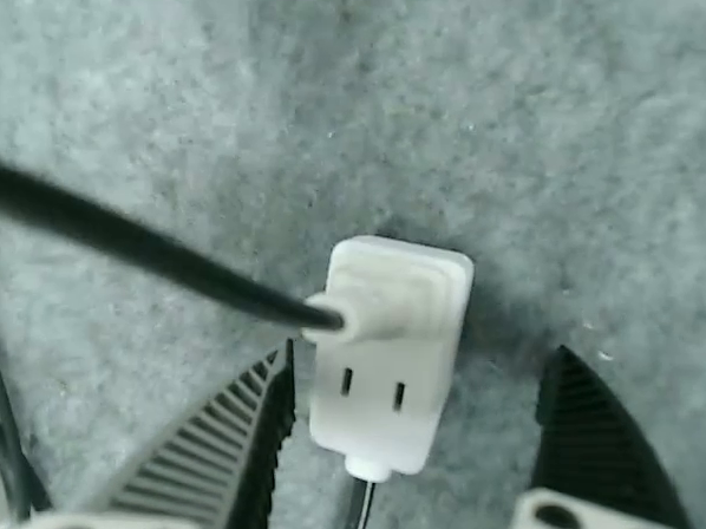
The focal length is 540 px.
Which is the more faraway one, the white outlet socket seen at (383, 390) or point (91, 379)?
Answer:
point (91, 379)
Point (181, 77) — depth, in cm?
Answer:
12.8
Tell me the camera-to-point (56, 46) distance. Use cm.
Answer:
13.2
